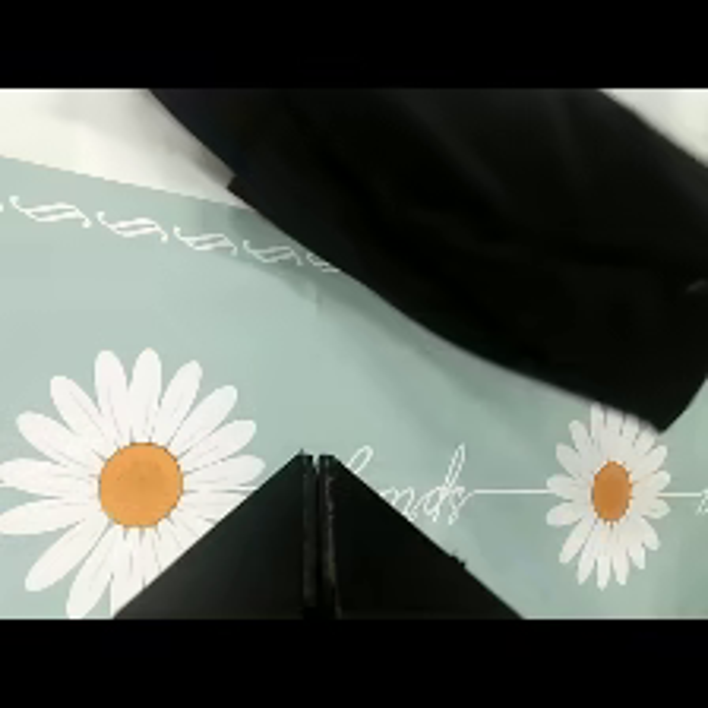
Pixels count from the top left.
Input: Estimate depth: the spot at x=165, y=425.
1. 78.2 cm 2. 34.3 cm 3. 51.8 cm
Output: 2
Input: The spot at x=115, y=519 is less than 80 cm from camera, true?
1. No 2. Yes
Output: 2
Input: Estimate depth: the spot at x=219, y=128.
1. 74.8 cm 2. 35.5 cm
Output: 2
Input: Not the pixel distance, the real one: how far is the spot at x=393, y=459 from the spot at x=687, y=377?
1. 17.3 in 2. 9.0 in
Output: 2
